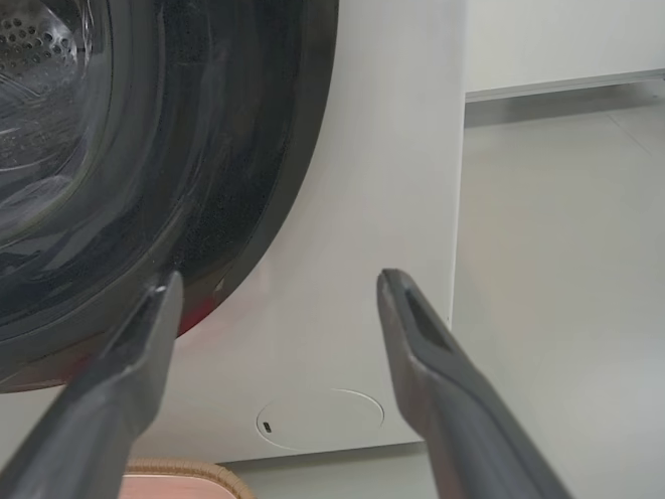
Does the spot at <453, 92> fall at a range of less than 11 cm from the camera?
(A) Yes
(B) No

B

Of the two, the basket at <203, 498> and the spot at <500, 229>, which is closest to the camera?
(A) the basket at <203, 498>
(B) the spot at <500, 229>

A

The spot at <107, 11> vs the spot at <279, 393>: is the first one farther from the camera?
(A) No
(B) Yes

A

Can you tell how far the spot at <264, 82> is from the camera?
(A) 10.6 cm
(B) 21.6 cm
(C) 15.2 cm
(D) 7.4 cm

B

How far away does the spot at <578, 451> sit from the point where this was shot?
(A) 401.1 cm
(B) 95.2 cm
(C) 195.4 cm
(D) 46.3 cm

D

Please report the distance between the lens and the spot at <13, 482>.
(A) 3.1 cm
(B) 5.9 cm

B

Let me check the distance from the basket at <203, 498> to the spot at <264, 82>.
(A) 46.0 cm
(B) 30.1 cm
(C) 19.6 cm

B

